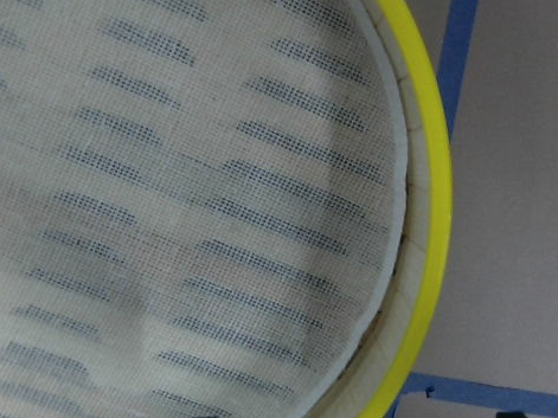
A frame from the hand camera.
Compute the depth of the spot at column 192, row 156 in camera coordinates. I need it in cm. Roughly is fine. 18 centimeters
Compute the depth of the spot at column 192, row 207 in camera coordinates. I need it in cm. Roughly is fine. 19 centimeters
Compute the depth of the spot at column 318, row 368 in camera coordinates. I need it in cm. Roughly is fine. 19 centimeters
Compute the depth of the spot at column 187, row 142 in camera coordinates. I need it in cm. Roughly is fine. 18 centimeters
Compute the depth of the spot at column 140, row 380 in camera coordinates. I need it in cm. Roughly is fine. 19 centimeters
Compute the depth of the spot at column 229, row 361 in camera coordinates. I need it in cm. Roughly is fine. 19 centimeters
